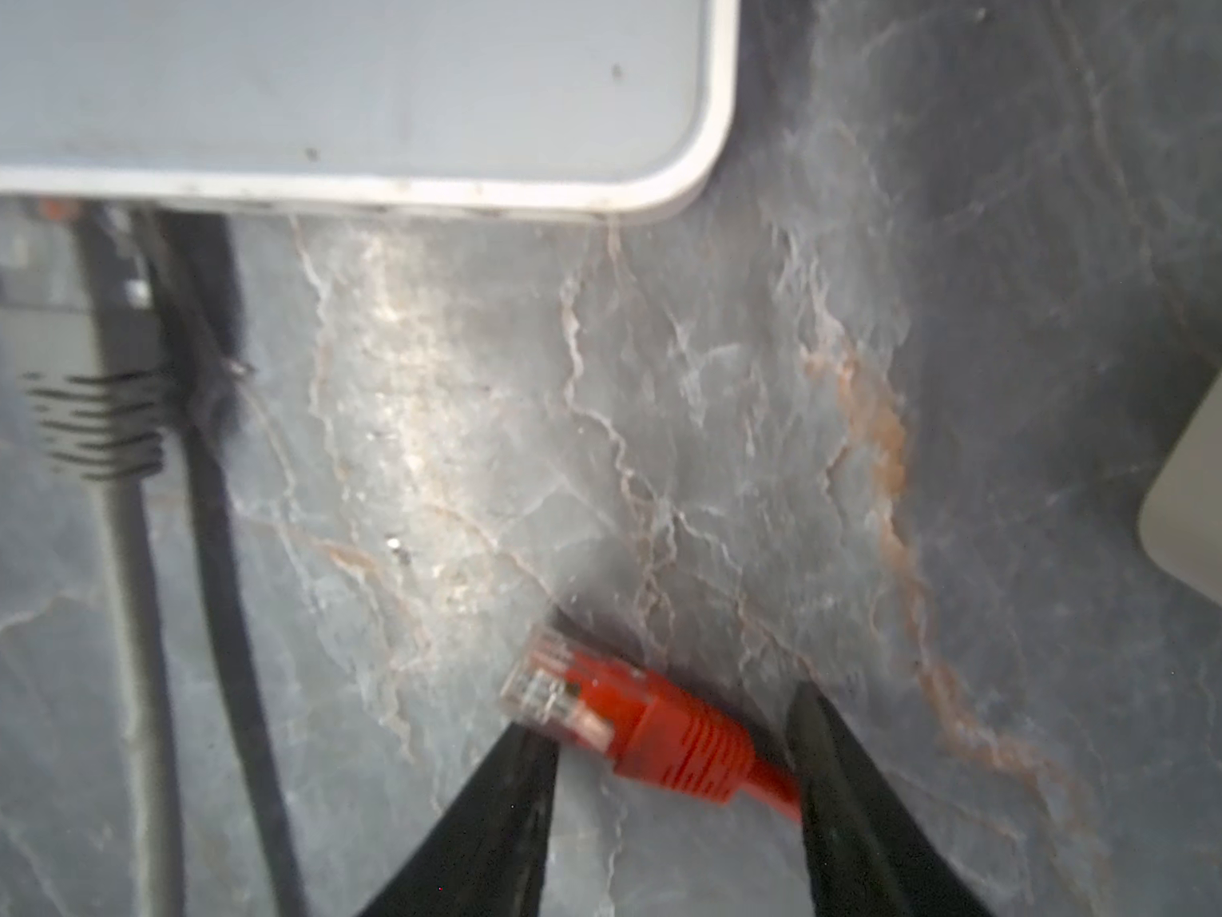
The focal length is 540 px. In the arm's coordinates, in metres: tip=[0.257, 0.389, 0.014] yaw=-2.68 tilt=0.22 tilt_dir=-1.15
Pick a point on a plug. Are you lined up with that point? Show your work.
Plug: pixel (635, 722)
Spot straight below the gripper: (668, 727)
Error right in the image ≈ -0.006 m
Error up in the image ≈ 0.008 m
Image right, in the arm's axes = (cos(yaw), sin(yaw)) = (cos(-2.68), sin(-2.68)) = (-0.895, -0.445)
Image up, in the arm's axes = (-sin(yaw), cos(yaw)) = (0.445, -0.895)
Move = error right × image right + error up × image up = -0.006 × (-0.895, -0.445) + 0.008 × (0.445, -0.895) = (0.009, -0.004) m
Target = tip + move = (0.257, 0.389) + (0.009, -0.004) = (0.266, 0.385) m
Length of the move = √(0.009² + (-0.004)²) = 0.010 m
Lined up (within 0.02 m)? 0.010 < 0.02, so yes
